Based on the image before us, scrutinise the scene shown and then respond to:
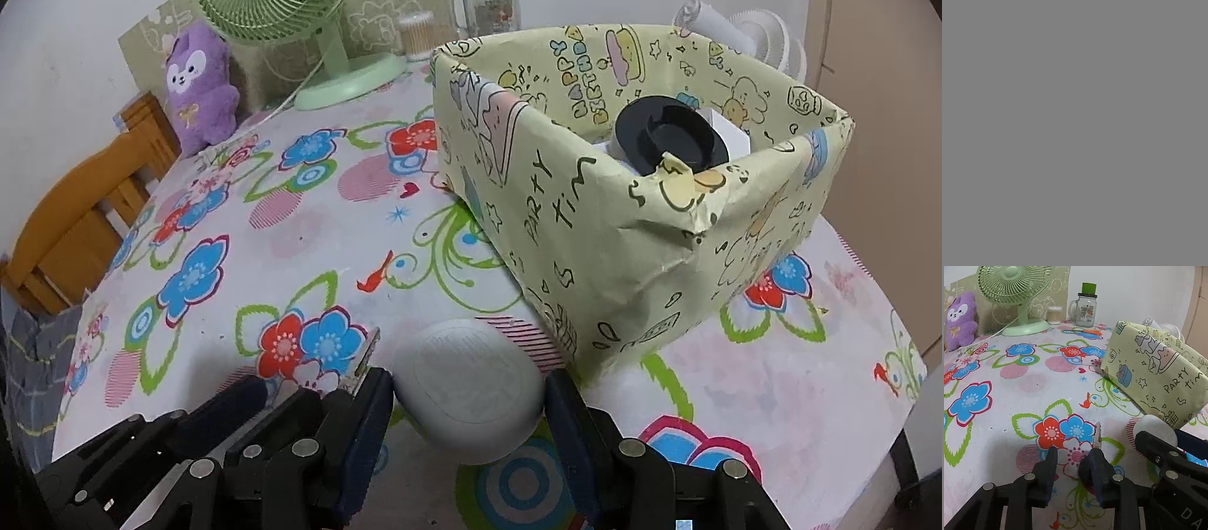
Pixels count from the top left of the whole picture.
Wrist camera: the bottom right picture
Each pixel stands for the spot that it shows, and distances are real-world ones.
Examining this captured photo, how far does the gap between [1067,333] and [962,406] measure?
358 mm

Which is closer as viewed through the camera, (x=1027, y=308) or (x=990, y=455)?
(x=990, y=455)

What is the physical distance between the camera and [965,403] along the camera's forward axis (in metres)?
0.162

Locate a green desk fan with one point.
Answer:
[1016, 291]

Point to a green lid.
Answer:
(1089, 288)

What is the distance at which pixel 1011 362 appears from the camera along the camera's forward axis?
25.2 cm

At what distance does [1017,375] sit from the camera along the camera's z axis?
21.8 cm

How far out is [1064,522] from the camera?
8.0 centimetres

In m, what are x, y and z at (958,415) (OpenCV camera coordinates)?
(-0.167, 0.019, 0.145)

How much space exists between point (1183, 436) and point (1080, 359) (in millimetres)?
226

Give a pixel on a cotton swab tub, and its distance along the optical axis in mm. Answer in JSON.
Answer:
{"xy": [1054, 316], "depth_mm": 468}

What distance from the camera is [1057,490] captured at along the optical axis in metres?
0.102

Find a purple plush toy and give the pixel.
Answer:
(961, 321)

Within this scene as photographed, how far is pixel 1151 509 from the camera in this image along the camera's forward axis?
0.148ft

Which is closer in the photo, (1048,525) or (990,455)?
(1048,525)

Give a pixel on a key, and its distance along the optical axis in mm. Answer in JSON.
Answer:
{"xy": [1097, 435], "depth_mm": 149}

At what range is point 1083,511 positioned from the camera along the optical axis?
0.291 feet

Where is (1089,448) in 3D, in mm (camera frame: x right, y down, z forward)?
(14, 52, 137)

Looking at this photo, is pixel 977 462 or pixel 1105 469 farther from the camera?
pixel 977 462

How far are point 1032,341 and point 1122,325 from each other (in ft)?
0.829

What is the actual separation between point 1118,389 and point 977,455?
0.709 feet

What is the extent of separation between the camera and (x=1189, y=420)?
0.398ft
